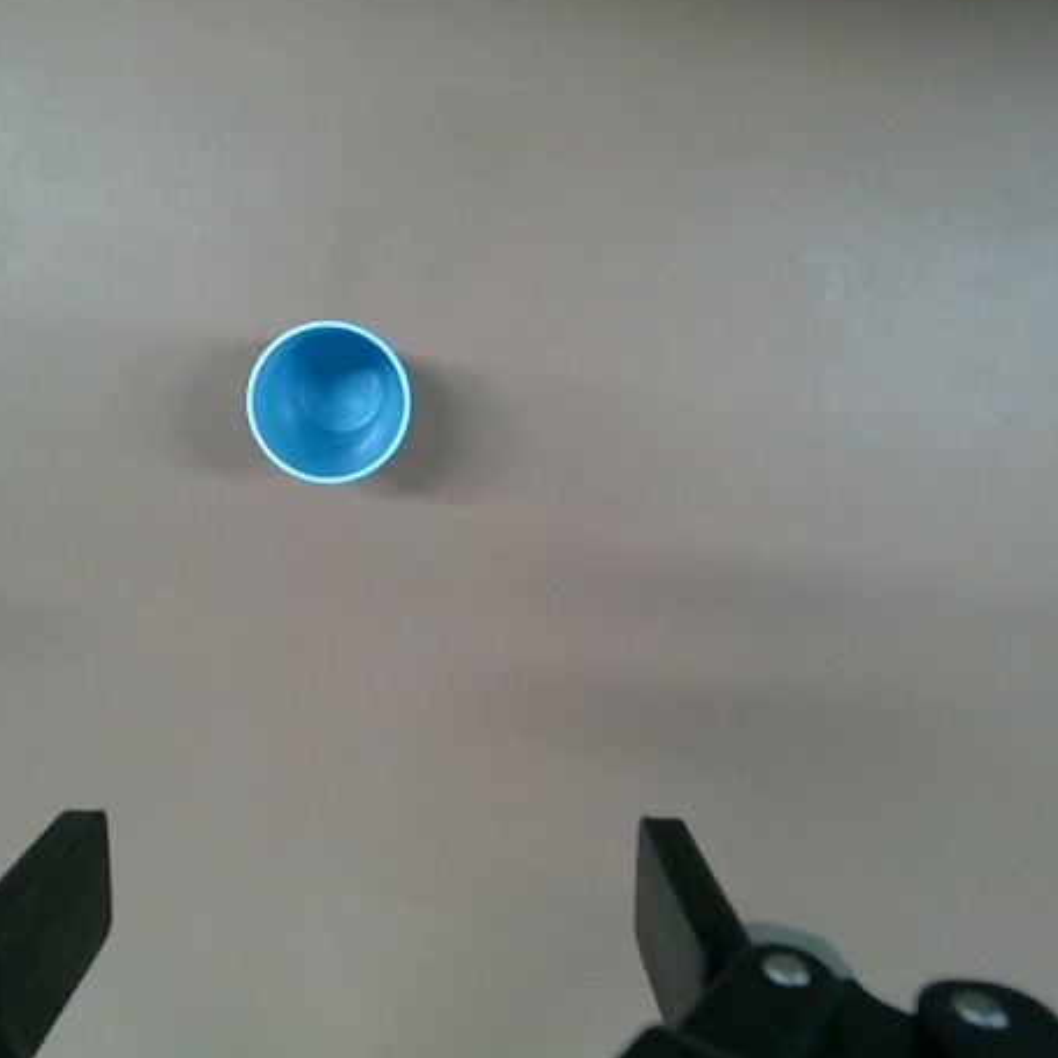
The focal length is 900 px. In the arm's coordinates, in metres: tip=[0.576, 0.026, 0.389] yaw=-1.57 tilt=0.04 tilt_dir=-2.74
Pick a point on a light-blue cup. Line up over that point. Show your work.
Light-blue cup: at (329, 387)
Going straight down, the gripper lands at: (406, 507)
Gap right in the picture ≈ -0.045 m
Gap up in the picture ≈ 0.074 m
Picture right, in the arm's axes = (cos(yaw), sin(yaw)) = (cos(-1.57), sin(-1.57)) = (0.001, -1.000)
Picture up, in the arm's axes = (-sin(yaw), cos(yaw)) = (1.000, 0.001)
Move = gap right × picture right + gap up × picture up = -0.045 × (0.001, -1.000) + 0.074 × (1.000, 0.001) = (0.074, 0.045) m
Goal = tip + move = (0.576, 0.026) + (0.074, 0.045) = (0.650, 0.071) m
Distance to move = √(0.074² + 0.045²) = 0.087 m
Lined up to begin with (within 0.02 m)? 0.087 ≥ 0.02, so no
